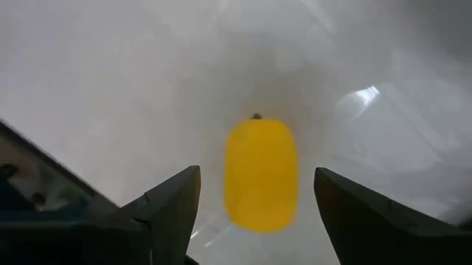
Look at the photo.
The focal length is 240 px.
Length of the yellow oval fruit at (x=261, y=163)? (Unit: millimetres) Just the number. 63
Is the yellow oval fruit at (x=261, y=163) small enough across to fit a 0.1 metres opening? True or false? true
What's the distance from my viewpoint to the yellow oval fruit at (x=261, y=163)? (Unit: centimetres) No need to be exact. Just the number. 13
